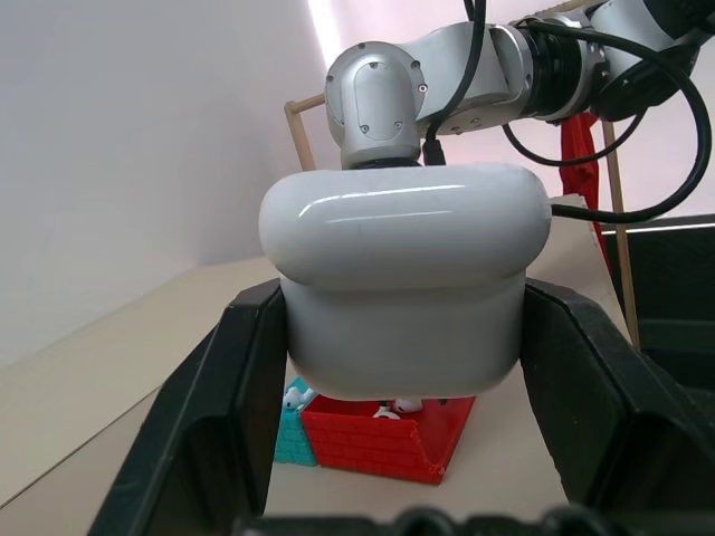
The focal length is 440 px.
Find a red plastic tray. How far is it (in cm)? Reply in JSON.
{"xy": [410, 447], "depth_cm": 20.5}
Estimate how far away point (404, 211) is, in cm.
7.4
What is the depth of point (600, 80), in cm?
29.5
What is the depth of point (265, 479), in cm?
7.2
